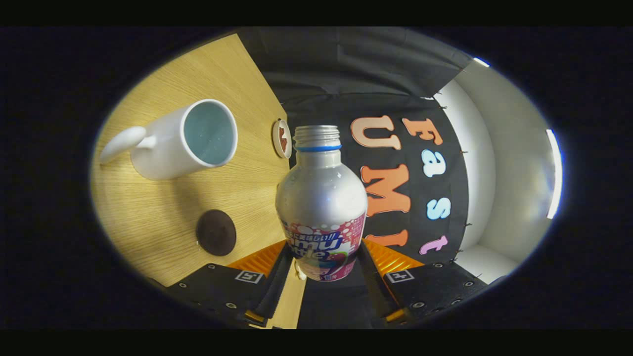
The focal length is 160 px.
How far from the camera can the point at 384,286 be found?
0.062 metres

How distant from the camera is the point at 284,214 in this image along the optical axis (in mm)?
97

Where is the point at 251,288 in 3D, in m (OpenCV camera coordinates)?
(-0.035, 0.062, 0.056)

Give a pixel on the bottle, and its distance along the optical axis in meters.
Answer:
(322,207), 0.088 meters

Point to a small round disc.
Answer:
(282, 139)

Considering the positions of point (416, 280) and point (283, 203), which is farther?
point (283, 203)

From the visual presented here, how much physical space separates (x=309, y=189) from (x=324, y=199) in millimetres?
11

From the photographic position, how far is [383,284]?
6.4cm

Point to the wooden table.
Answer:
[163,232]

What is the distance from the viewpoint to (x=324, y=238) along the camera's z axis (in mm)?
95

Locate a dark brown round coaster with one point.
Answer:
(216,232)

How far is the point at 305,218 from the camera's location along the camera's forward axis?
9.0 cm

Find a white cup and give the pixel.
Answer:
(172, 141)

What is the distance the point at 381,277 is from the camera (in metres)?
0.072

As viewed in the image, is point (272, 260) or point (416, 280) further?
point (272, 260)

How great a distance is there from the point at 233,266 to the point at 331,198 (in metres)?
0.087

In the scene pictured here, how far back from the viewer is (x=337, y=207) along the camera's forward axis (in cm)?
8.9

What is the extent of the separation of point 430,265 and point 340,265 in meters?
0.073

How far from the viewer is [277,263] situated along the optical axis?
0.313 feet

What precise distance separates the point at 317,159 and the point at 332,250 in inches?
2.82

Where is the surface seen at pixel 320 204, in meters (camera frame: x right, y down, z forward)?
(0.000, 0.015, 0.088)
